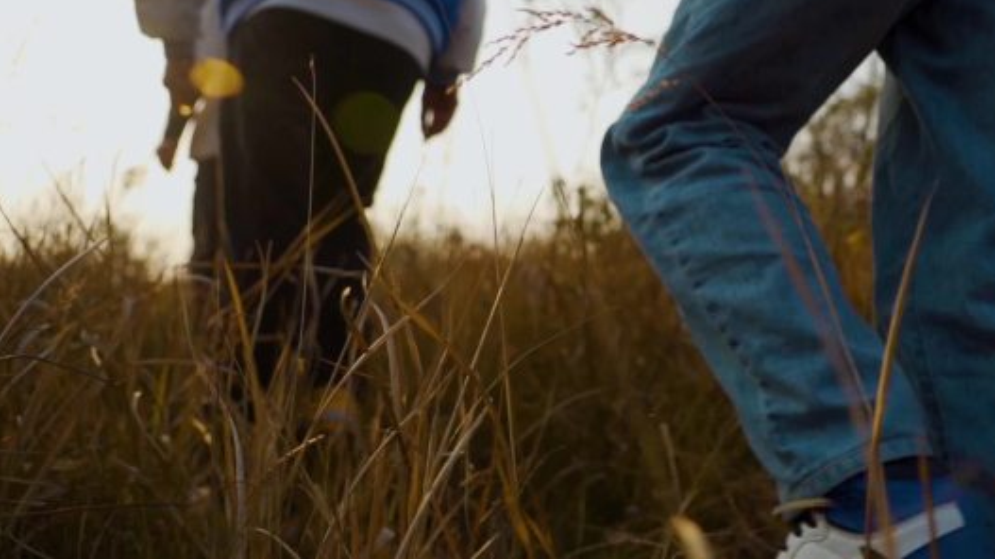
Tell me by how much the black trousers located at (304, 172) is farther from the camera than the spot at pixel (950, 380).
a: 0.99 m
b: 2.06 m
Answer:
a
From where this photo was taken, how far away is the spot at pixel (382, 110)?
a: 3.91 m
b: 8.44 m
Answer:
a
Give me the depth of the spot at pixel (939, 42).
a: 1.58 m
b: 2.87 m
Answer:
b
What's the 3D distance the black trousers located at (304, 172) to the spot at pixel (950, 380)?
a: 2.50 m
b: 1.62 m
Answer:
b
